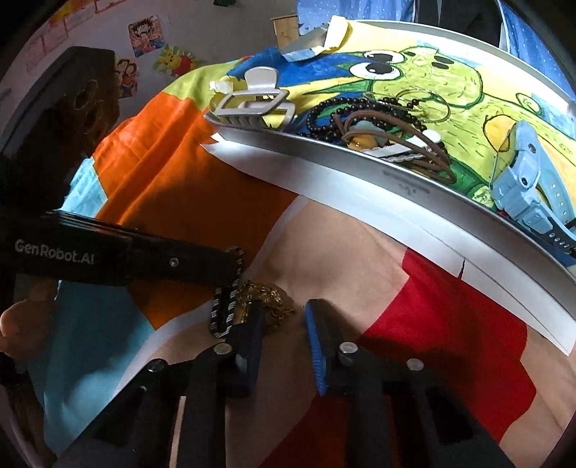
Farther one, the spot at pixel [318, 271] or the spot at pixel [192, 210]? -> The spot at pixel [192, 210] is the more distant one.
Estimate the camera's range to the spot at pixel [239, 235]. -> Somewhere near 5.4 in.
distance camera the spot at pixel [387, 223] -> The depth is 4.2 in.
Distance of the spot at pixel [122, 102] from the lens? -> It's about 43.8 in away.
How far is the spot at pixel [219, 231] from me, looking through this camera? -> That's 5.4 in.
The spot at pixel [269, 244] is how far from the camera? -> Looks like 5.2 in.
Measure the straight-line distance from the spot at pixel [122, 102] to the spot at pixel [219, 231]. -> Close to 78.0 in.
